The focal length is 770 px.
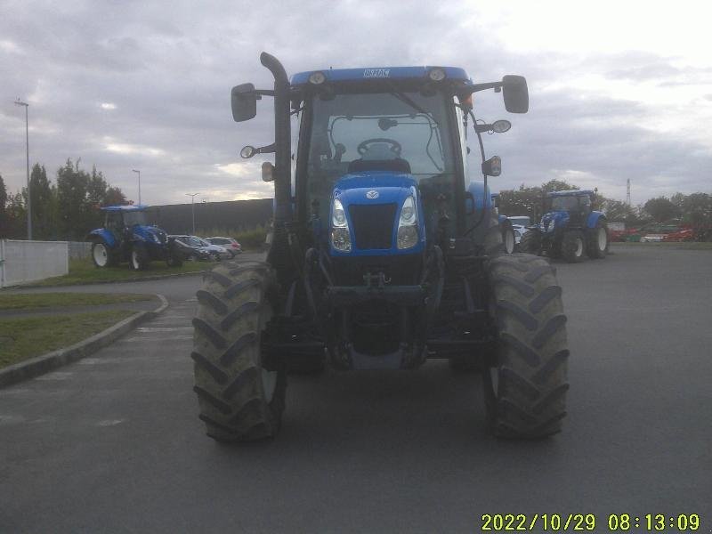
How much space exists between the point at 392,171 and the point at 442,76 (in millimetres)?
865

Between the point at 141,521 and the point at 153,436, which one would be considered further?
the point at 153,436

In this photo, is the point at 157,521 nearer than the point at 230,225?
Yes

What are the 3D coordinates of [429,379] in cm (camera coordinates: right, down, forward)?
(74, 114, 781)

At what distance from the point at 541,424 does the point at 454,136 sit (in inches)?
101

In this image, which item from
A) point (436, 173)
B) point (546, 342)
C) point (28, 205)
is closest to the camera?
point (546, 342)

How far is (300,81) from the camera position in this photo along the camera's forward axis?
663 centimetres

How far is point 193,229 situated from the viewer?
245 ft

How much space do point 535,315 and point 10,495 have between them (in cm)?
352

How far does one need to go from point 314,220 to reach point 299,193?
1.87 feet

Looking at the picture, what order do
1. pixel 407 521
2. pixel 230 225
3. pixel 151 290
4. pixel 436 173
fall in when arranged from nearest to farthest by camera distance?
pixel 407 521, pixel 436 173, pixel 151 290, pixel 230 225

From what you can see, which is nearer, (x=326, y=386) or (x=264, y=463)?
(x=264, y=463)

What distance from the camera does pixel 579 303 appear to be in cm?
1534

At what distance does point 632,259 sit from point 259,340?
1052 inches

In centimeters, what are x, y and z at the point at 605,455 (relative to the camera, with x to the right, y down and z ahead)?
(166, 125, 513)

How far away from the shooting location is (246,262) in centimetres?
591

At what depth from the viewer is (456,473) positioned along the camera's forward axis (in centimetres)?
483

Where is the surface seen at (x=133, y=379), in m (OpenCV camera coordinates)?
(-2.46, 1.25, 8.58)

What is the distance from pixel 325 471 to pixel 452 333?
1.54 meters

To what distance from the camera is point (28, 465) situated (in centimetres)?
534

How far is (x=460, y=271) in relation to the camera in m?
6.17

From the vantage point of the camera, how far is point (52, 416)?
22.6ft

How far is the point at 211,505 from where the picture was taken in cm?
441
